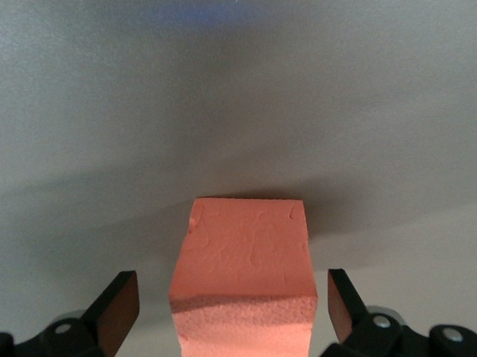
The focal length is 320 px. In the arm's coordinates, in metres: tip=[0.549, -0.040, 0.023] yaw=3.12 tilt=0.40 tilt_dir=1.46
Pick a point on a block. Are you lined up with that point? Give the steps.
Block: at (244, 278)
Spot straight below the gripper: (233, 275)
Offset right in the image ~ 0.008 m
Offset up in the image ~ 0.027 m
Image right, in the arm's axes = (cos(yaw), sin(yaw)) = (cos(3.12), sin(3.12)) = (-1.000, 0.022)
Image up, in the arm's axes = (-sin(yaw), cos(yaw)) = (-0.022, -1.000)
Move = offset right * image right + offset up * image up = 0.008 * (-1.000, 0.022) + 0.027 * (-0.022, -1.000) = (-0.009, -0.027) m
Target = tip + move = (0.549, -0.040) + (-0.009, -0.027) = (0.540, -0.067) m
Distance to move = sqrt((-0.009)**2 + (-0.027)**2) = 0.028 m
Lined up (within 0.02 m)? 0.028 >= 0.02, so no
